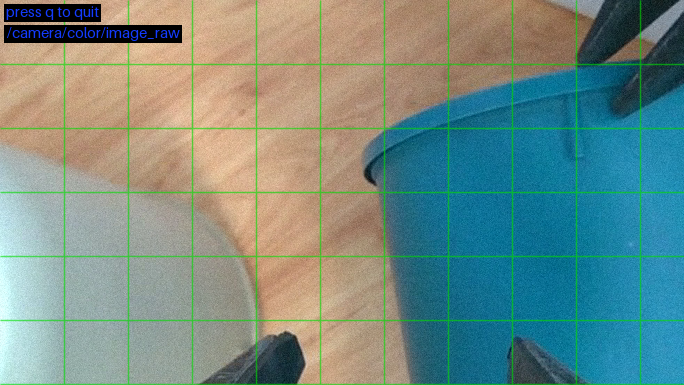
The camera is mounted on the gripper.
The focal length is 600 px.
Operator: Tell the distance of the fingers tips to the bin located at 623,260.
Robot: 13.5 cm.
